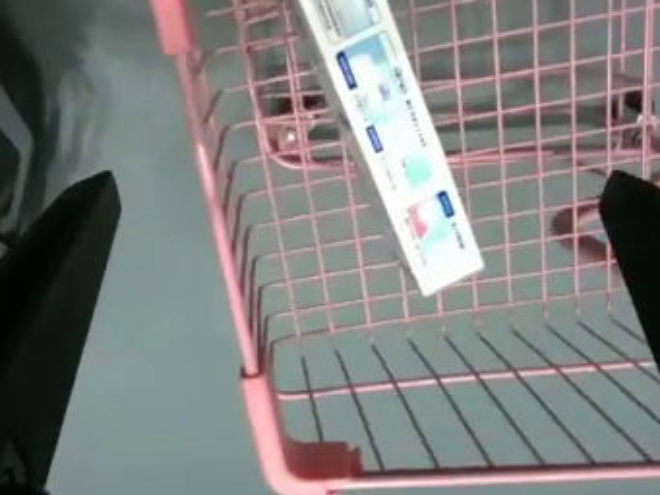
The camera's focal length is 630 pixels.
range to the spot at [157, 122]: 100 centimetres.
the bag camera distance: Bag not found.
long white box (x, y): [382, 82]
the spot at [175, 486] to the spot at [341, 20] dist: 118 centimetres.
